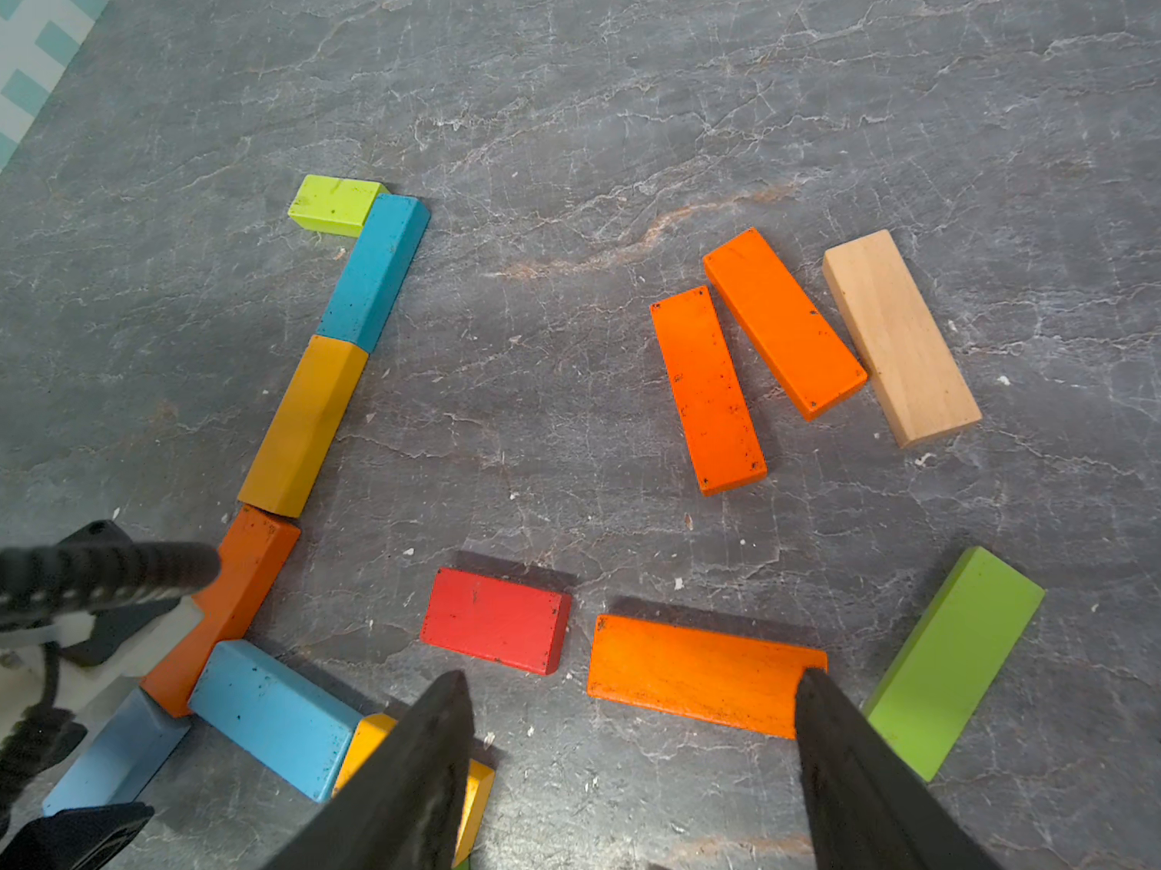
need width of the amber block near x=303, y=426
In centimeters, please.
3.2

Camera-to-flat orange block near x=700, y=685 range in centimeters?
19.7

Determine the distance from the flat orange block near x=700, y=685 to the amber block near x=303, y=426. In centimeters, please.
23.5

